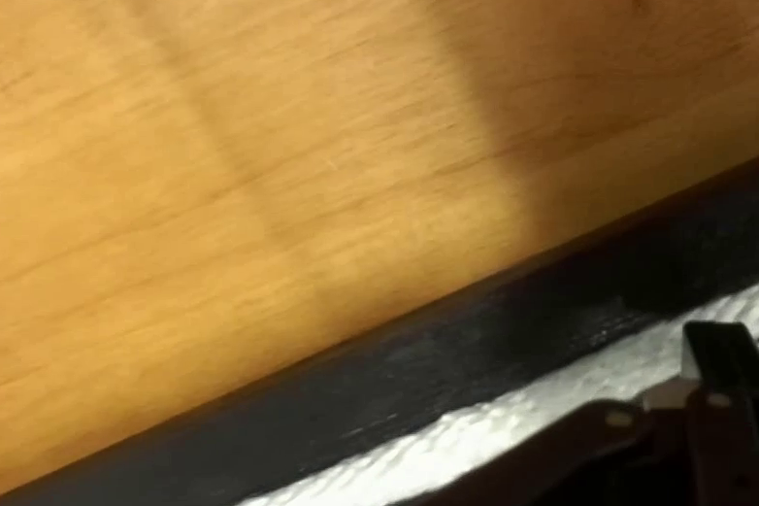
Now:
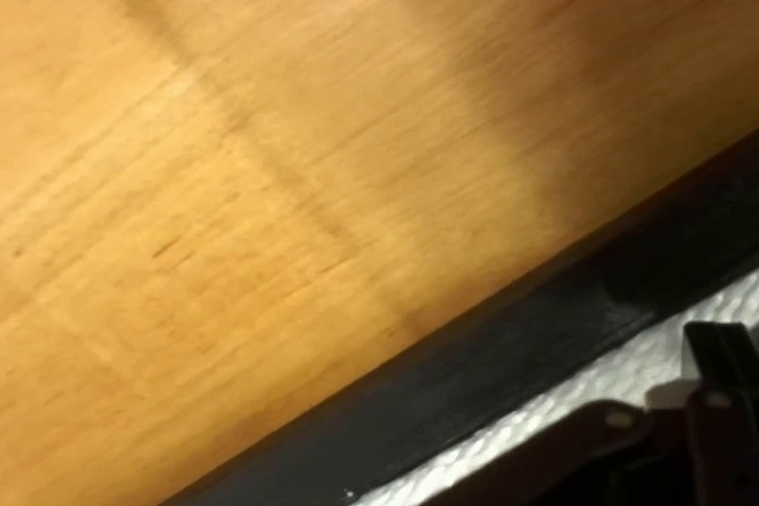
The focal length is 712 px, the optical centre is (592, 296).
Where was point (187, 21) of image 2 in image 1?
out of view
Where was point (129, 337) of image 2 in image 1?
out of view
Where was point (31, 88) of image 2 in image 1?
out of view
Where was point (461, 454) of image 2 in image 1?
out of view
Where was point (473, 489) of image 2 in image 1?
on the gripper
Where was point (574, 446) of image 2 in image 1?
on the gripper
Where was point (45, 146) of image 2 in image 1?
out of view
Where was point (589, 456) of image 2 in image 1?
on the gripper
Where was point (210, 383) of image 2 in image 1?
out of view
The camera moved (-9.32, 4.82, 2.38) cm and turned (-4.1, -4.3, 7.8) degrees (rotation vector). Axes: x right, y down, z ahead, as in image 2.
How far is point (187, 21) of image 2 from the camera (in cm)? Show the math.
Match in image 1: out of view, so can't triangulate
Depth by eye: about 20.4 cm
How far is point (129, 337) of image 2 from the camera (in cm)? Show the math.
Match in image 1: out of view, so can't triangulate
Depth by eye: about 24.8 cm
